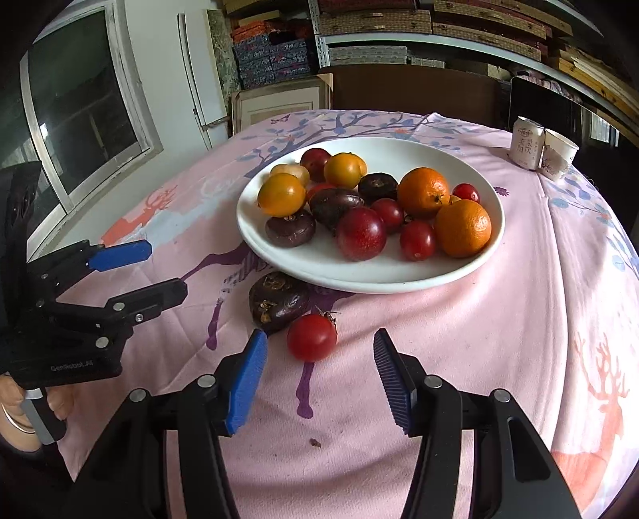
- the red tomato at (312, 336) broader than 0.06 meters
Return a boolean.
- False
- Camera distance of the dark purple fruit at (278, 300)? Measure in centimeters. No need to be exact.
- About 16 centimeters
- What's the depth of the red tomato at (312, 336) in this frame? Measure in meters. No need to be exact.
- About 0.14 meters
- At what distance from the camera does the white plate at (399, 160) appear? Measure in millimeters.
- About 283 millimeters
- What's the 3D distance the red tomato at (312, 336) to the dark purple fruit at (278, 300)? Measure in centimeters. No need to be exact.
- About 4 centimeters
